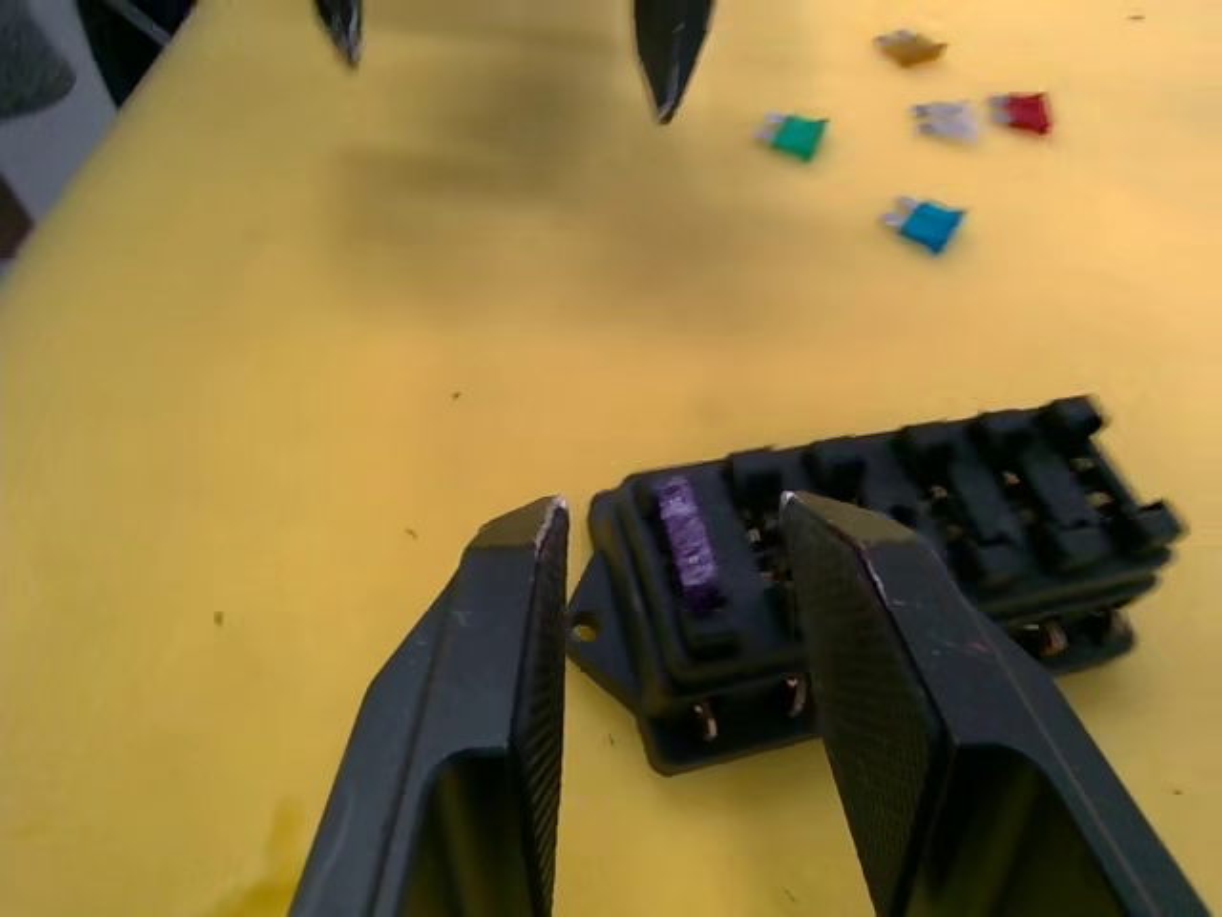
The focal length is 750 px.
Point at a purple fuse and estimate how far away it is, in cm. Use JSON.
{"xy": [684, 541], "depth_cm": 12.5}
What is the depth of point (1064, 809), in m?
0.056
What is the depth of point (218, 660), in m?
0.132
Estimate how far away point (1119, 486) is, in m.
0.137
